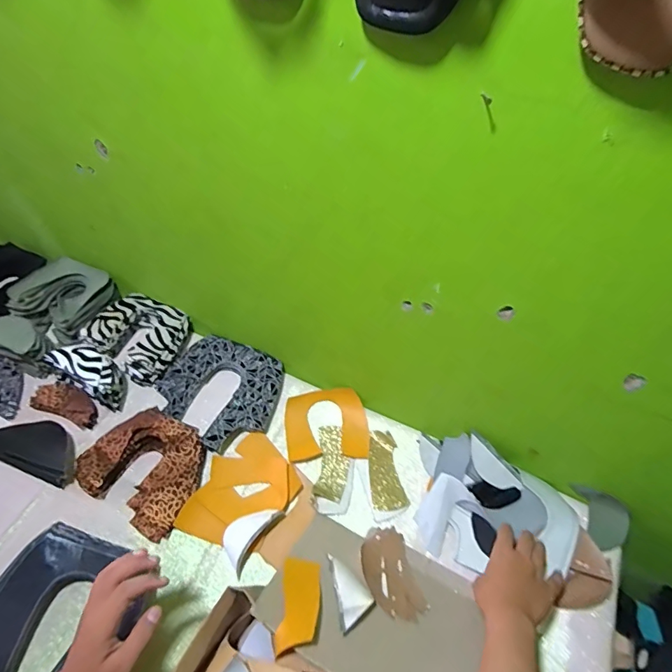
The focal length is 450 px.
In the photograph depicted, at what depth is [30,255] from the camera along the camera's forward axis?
88.9 cm

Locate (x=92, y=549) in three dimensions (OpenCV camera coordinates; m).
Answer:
(-0.319, 0.279, 0.582)

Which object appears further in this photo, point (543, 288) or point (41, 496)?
point (41, 496)

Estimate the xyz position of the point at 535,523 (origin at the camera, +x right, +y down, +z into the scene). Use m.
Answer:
(0.272, 0.256, 0.620)

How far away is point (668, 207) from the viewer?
365mm

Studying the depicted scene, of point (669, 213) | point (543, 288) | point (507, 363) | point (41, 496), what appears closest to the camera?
point (669, 213)

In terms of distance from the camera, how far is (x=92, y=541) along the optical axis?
1.920ft

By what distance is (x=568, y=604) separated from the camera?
58.7 cm

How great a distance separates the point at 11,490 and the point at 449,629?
2.097 ft

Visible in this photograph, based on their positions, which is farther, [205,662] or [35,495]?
[35,495]

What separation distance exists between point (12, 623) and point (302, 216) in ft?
1.932

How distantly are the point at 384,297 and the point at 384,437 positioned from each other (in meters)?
0.264

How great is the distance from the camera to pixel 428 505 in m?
0.662

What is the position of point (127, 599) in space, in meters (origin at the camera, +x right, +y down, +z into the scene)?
(-0.193, 0.244, 0.412)

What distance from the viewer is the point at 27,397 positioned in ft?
2.385

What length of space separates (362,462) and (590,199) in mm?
477

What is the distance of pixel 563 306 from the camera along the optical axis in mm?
471

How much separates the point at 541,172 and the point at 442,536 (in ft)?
1.620

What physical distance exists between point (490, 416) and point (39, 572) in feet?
2.020

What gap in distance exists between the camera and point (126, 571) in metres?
0.430

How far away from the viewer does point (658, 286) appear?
0.420 m

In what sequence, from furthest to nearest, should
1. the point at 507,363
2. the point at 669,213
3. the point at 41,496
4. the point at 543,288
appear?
the point at 41,496 > the point at 507,363 > the point at 543,288 > the point at 669,213

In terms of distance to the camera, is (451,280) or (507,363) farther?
(507,363)
